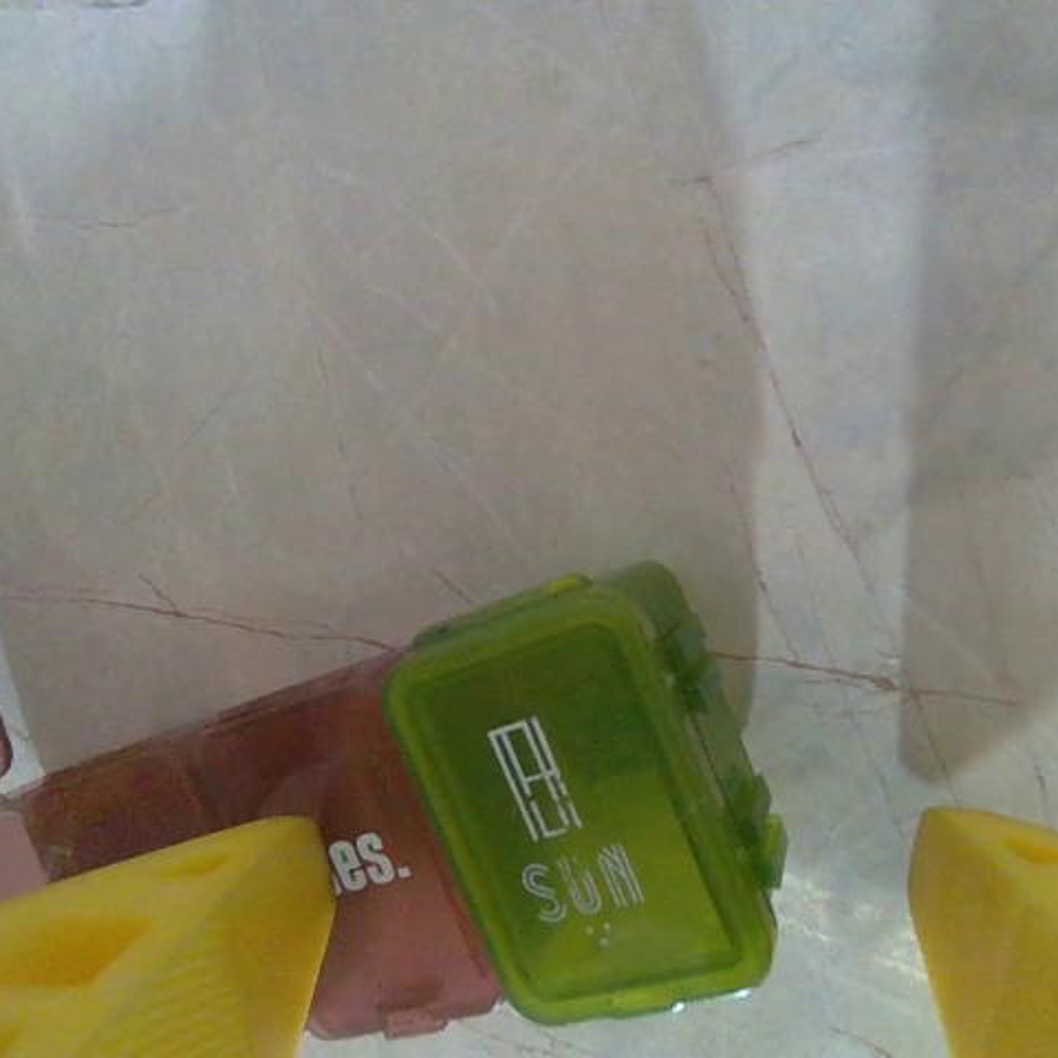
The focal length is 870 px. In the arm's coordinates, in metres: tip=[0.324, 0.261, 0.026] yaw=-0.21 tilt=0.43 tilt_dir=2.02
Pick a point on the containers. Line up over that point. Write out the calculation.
Containers: at (567, 814)
Spot straight below the gripper: (614, 858)
Offset right in the picture ≈ -0.001 m
Offset up in the picture ≈ 0.010 m
Picture right, in the arm's axes = (cos(yaw), sin(yaw)) = (cos(-0.21), sin(-0.21)) = (0.978, -0.208)
Picture up, in the arm's axes = (-sin(yaw), cos(yaw)) = (0.208, 0.978)
Move = offset right × picture right + offset up × picture up = -0.001 × (0.978, -0.208) + 0.010 × (0.208, 0.978) = (0.001, 0.010) m
New position = tip + move = (0.324, 0.261) + (0.001, 0.010) = (0.325, 0.271) m
Length of the move = √(0.001² + 0.010²) = 0.010 m
Already lined up (within 0.02 m)? 0.010 < 0.02, so yes
